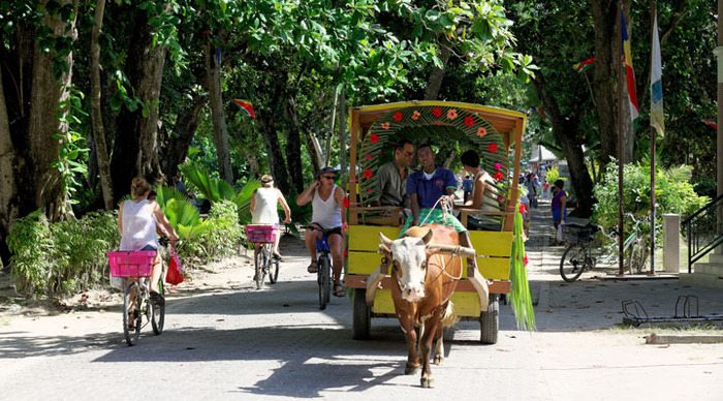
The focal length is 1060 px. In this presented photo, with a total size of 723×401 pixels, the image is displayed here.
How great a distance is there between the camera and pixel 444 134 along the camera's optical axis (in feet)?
41.6

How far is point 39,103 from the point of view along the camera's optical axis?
15750mm

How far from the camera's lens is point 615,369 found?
389 inches

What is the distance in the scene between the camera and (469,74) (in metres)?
37.5

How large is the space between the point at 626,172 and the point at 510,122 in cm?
997

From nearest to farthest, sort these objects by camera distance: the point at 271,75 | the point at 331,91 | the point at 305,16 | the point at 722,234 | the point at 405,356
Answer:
the point at 405,356 → the point at 305,16 → the point at 722,234 → the point at 271,75 → the point at 331,91

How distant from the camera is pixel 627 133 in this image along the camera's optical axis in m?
25.7

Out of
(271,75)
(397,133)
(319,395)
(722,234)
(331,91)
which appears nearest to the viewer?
(319,395)

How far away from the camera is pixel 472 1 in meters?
13.0

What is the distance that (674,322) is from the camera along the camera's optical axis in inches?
498

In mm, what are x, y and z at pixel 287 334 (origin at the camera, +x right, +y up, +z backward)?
(-852, -1542, -12211)

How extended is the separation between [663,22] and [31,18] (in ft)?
73.4

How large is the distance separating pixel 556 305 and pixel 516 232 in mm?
4804

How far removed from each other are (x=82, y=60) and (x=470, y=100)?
17573mm

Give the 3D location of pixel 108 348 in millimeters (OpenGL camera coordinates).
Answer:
(-2651, -1556, -11117)

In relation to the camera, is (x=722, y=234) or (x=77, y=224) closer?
(x=77, y=224)

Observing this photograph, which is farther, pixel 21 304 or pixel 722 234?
pixel 722 234

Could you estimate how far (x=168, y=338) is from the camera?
1193 cm

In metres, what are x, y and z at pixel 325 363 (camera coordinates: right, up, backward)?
(-0.34, -1.56, -10.15)

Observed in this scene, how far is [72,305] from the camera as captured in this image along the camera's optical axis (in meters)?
14.5

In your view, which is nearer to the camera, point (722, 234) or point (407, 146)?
point (407, 146)

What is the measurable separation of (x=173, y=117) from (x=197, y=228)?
83.6ft

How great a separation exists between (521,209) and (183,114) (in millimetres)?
25485
